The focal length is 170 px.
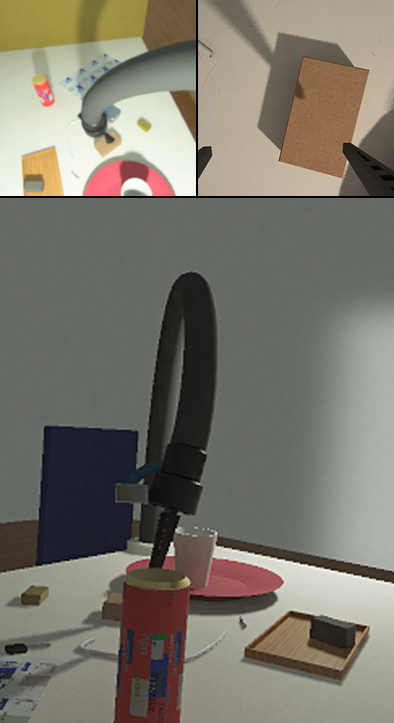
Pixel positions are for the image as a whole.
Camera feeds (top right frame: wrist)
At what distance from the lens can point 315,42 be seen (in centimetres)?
14.8

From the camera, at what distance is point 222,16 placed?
0.15m

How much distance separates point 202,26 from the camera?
0.15 m

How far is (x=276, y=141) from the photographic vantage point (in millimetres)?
151

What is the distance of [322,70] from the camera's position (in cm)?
12.6

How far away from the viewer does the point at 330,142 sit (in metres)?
0.13

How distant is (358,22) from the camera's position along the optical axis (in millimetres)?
146

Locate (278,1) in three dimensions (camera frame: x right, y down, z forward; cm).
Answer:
(-1.5, -8.2, 14.8)

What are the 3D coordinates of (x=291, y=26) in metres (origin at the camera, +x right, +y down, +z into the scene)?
(-0.004, -0.061, 0.148)

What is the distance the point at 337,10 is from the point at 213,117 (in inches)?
5.55

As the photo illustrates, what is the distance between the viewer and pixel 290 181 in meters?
0.15

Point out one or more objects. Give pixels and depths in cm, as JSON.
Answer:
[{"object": "box", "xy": [323, 115], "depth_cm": 12.7}]
